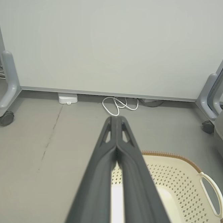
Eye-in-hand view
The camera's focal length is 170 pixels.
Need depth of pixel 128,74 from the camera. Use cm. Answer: 76.2 centimeters.
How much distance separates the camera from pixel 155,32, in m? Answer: 0.645 meters.
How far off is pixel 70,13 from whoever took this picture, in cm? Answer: 59.7 centimeters.
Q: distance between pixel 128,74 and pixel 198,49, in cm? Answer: 32.8 centimeters.
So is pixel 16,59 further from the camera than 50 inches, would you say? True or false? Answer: False.
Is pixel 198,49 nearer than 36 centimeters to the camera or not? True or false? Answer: False.
